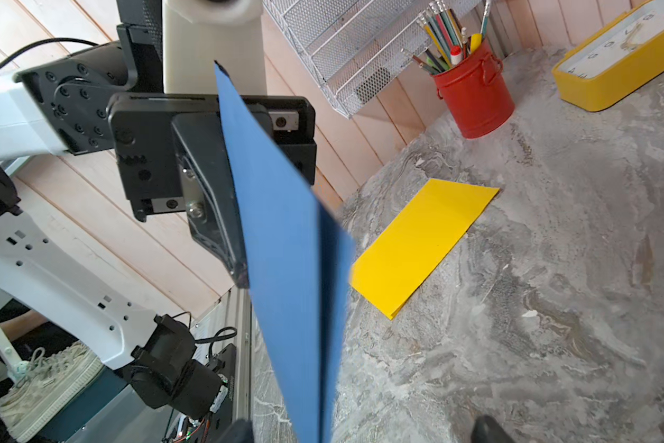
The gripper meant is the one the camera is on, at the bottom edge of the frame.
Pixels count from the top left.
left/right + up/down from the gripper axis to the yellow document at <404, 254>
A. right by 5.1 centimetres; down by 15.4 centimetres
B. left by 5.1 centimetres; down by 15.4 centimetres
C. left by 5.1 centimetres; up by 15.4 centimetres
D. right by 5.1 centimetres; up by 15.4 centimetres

A

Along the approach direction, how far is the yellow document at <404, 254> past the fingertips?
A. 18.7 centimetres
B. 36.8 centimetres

B

